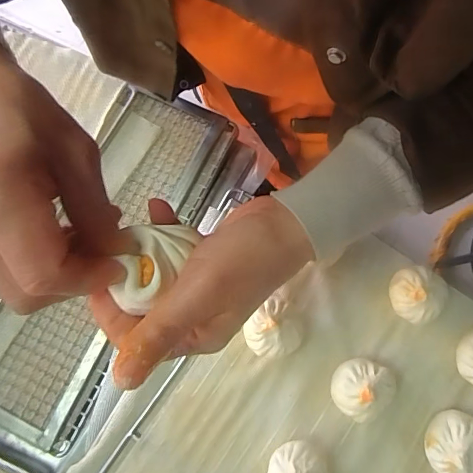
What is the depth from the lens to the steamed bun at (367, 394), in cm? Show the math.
Edges: (330, 390), (395, 390)
Physical size across the view ~ 6.0 cm
Size in the image = 395 - 330 = 65 px
Focal length ~ 420 px
Depth = focal length * physical size / size in the image = 420 * 6.0 / 65 = 38.8 cm
